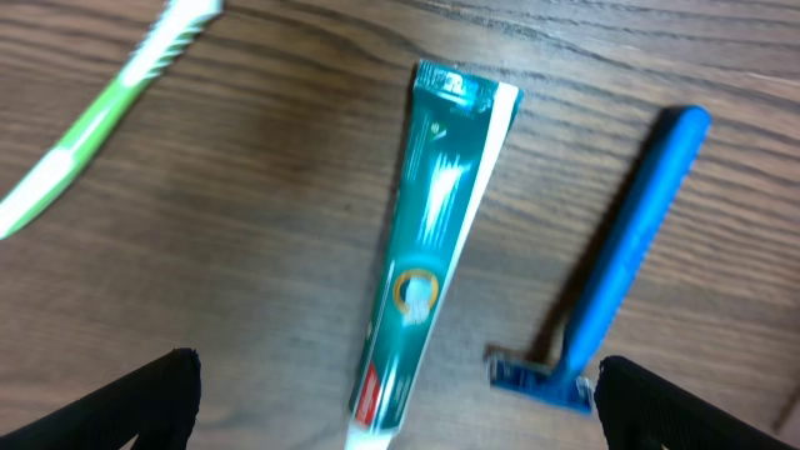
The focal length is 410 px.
the blue razor at pixel (556,386) in-plane fingertip correction - right by 2.3 in, down by 1.8 in
the teal tube at pixel (465,105) sideways correction - right by 0.8 in
gripper-frame vertical shift to the green toothbrush at pixel (20,201) - up by 0.7 in
